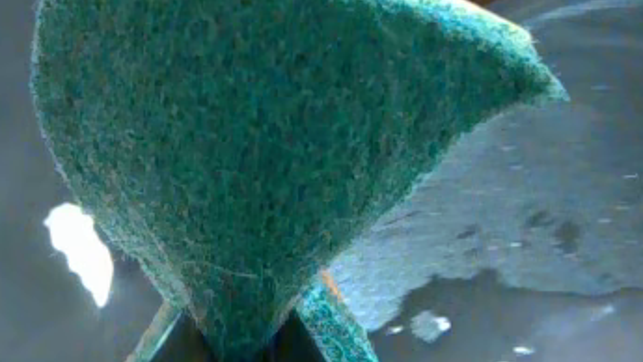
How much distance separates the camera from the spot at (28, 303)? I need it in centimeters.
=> Somewhere near 24.5 centimeters.
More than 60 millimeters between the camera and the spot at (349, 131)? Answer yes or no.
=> yes
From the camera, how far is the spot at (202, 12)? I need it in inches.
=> About 2.8 inches from the camera.
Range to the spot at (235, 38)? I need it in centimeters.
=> 7.2 centimeters or so.
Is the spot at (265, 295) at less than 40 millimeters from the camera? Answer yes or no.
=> no
